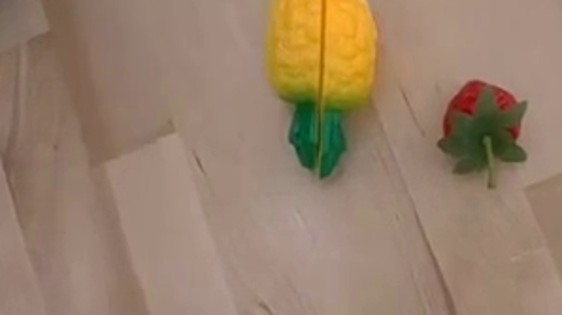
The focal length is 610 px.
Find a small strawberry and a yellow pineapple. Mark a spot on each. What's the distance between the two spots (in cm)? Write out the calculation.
Small strawberry: pixel (481, 121), depth ≈ 24.5 cm
Yellow pineapple: pixel (321, 51), depth ≈ 24.5 cm
Offset in the image plane ≈ 7.0 cm
Depth offset = 24.5 − 24.5 = 0.0 cm
Total distance = √(offset in the image plane² + depth offset²) = √(7.0² + 0.0²) = 7.0 cm
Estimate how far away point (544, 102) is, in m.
0.27
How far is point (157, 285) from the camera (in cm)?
29.0
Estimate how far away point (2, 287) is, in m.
0.30
